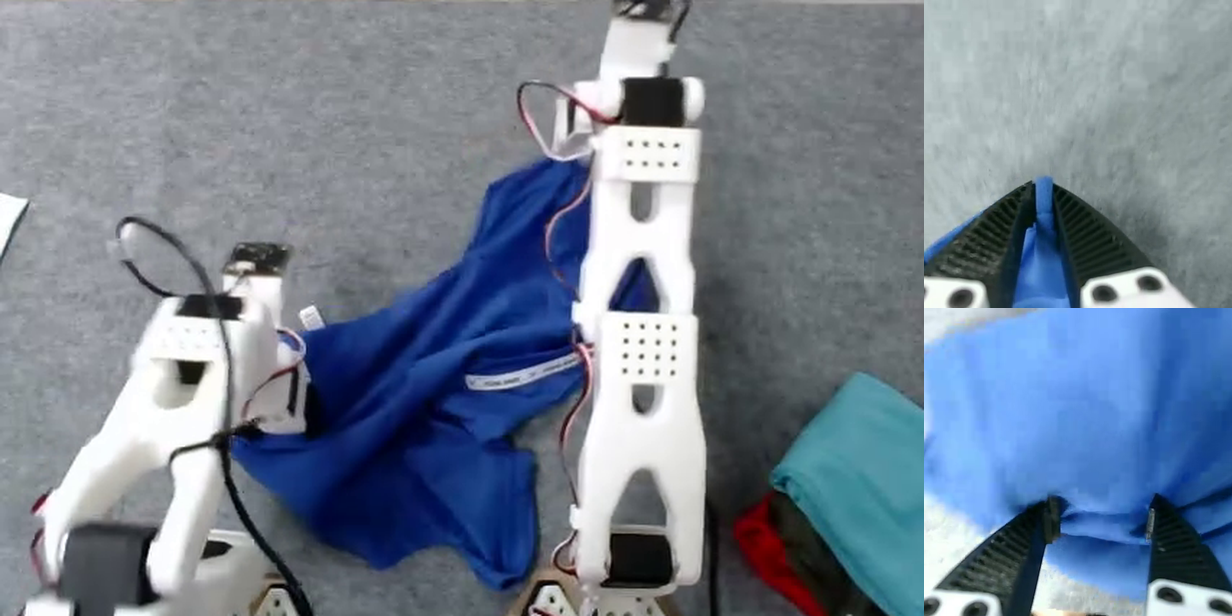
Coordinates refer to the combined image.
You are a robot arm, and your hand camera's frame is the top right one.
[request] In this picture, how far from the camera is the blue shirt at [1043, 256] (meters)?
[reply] I'd say 0.121 meters.
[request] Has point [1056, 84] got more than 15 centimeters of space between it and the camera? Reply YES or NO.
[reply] YES
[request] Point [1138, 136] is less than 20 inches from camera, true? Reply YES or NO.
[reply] YES
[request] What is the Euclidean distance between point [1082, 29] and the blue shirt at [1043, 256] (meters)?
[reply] roughly 0.142 meters
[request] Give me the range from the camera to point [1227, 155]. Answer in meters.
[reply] It's about 0.189 meters away.
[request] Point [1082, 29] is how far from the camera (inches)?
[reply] Somewhere near 7.5 inches.
